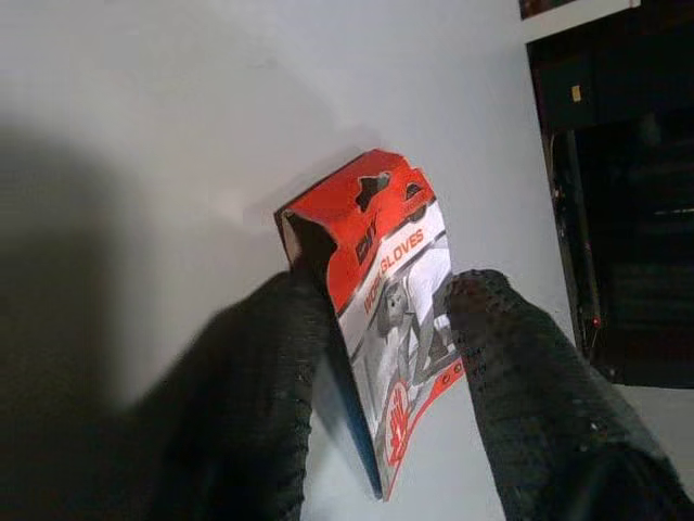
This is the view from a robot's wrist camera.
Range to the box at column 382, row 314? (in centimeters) Roughly 11.8cm.
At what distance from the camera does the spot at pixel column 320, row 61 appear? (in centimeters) About 13.0cm.
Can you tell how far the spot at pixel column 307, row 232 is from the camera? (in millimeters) It's 95mm away.
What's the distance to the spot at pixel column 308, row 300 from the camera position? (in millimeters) Somewhere near 87mm.
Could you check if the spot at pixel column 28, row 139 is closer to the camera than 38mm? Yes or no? no
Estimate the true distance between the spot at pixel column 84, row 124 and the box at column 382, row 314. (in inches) That's roughly 3.1in.
